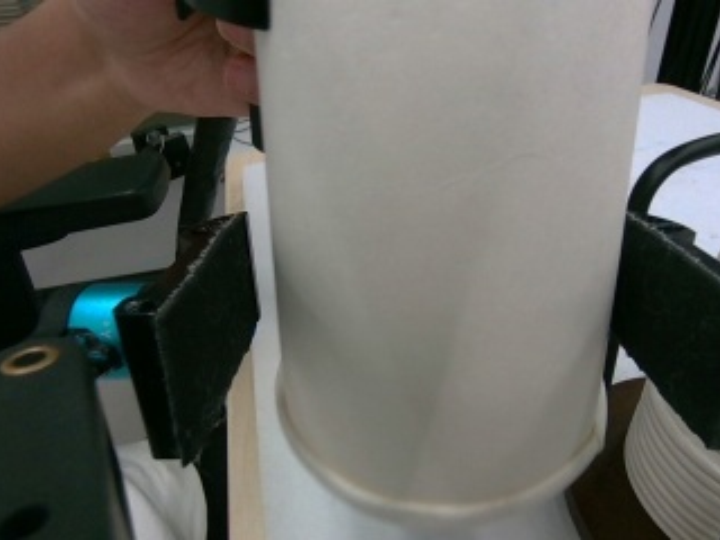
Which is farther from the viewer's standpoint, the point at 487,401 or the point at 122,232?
the point at 122,232

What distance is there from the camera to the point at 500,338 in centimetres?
7.9

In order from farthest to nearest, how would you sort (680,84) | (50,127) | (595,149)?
1. (680,84)
2. (50,127)
3. (595,149)

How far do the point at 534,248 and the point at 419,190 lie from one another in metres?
0.021

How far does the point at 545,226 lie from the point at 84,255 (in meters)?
1.834

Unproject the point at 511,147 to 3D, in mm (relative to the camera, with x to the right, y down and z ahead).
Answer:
(22, -18, 69)

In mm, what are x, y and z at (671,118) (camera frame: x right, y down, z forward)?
(330, -161, 495)

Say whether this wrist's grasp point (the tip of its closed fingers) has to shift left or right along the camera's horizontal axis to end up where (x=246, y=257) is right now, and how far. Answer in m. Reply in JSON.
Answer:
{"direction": "left", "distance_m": 0.040}

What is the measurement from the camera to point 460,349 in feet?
0.262

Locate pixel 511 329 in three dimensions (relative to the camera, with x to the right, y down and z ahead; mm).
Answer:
(25, 10, 79)

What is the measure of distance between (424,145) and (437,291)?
0.023 meters

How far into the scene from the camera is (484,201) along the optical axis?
0.071m

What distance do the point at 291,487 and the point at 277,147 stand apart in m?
0.167

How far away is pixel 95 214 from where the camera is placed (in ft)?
1.112

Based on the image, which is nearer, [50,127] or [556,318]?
[556,318]

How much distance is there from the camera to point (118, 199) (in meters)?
0.334

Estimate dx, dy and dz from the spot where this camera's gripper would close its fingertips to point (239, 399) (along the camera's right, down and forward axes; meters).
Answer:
(-0.076, 0.059, 0.138)

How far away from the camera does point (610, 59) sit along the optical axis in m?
0.069

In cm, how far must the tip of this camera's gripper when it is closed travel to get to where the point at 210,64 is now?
14.2

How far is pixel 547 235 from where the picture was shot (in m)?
0.075

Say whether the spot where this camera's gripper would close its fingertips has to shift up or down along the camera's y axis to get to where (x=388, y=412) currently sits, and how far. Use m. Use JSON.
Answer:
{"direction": "down", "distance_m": 0.019}

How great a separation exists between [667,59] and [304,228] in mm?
1549

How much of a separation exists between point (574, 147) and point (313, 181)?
0.040 meters

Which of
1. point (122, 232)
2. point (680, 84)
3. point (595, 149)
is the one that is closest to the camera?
point (595, 149)

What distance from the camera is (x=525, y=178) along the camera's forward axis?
7.1cm

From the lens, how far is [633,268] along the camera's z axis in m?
0.094

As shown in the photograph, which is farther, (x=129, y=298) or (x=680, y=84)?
(x=680, y=84)
